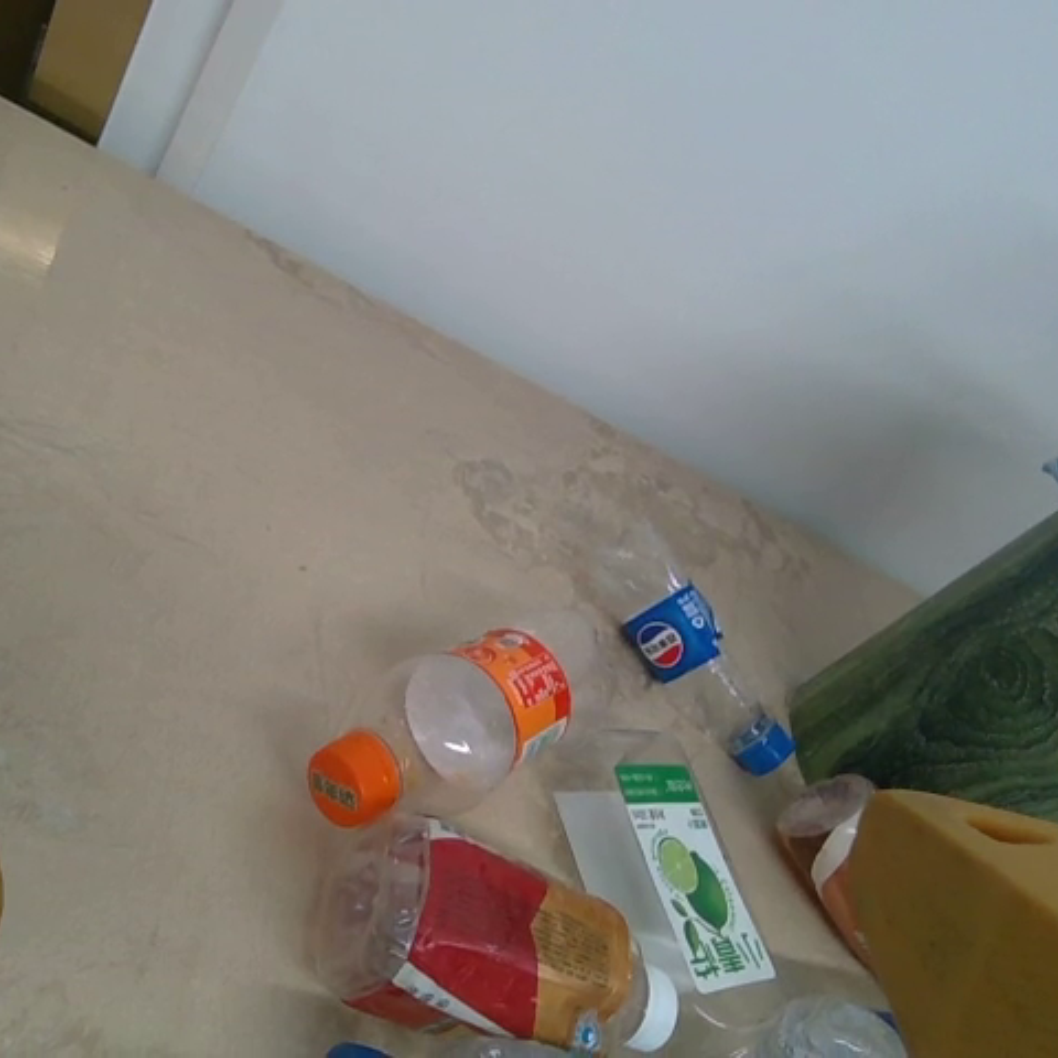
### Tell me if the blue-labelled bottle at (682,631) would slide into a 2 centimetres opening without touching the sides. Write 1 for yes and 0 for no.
0

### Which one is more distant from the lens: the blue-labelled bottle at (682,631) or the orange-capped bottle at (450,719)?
the blue-labelled bottle

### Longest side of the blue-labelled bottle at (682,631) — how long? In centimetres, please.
approximately 15.6 centimetres

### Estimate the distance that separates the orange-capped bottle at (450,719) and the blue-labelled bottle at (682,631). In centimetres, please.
approximately 20.1 centimetres

